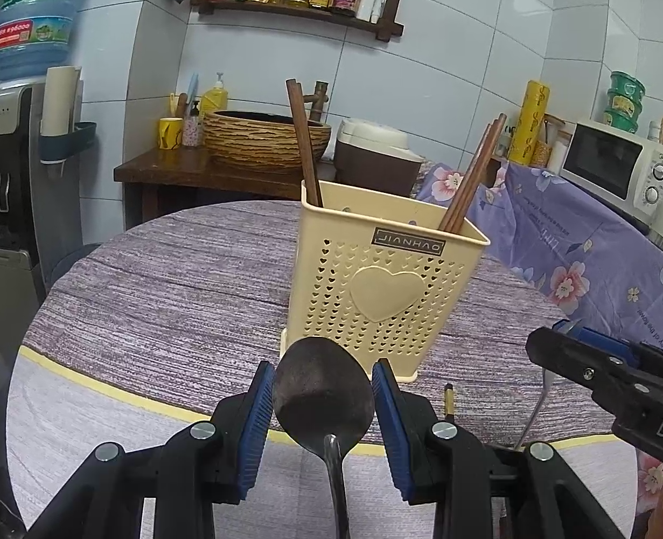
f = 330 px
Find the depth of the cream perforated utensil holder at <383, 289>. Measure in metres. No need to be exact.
0.24m.
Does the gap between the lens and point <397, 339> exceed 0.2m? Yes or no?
Yes
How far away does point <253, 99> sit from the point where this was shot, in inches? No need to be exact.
It's roughly 42in from the lens.
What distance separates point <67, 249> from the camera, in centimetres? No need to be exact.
About 75cm.
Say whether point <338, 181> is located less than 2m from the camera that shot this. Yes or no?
Yes
